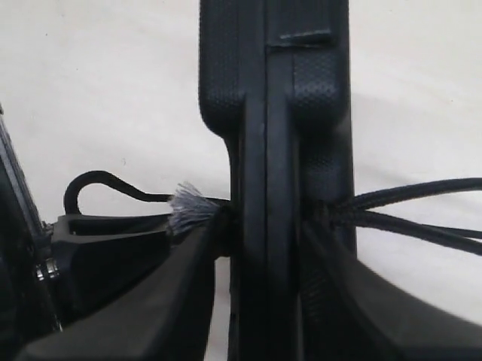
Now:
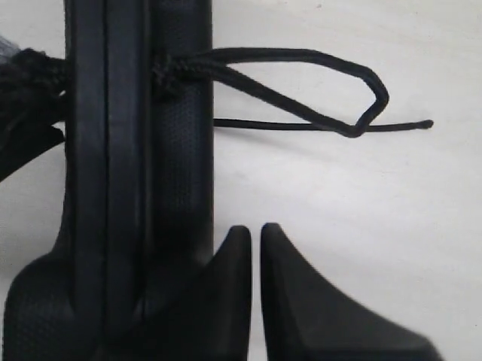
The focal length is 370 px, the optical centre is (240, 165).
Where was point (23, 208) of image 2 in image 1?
hidden
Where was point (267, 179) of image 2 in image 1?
[429, 283]
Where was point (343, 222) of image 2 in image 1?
out of view
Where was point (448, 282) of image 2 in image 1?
out of view
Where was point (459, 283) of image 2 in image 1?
out of view
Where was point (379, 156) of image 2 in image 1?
out of view
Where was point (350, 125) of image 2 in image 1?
out of view
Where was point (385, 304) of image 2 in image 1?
out of view
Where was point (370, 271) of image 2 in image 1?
out of view
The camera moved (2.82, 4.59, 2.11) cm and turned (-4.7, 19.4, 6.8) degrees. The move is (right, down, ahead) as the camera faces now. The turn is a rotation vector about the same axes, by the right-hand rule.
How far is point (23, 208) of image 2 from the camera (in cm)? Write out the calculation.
Same point in image 1: hidden, so can't triangulate
Depth ≈ 30.0 cm
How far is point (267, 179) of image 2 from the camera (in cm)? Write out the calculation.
Same point in image 1: (429, 283)
Lens distortion: small
With the camera's turn undone = (429, 283) rotated by (4.7, -19.4, -6.8) degrees = (297, 226)
Parallax in y = 226 - 179 = 47 px
Pixels from centre = 226 - 165 = 61 px
Depth = (focal length * move down - pixels from centre * move ahead) / parallax = (370 * 4.59 - 61 * 2.11) / 47 = (1698.3 - 128.71) / 47 = 1569.59 / 47 = 33.4 cm
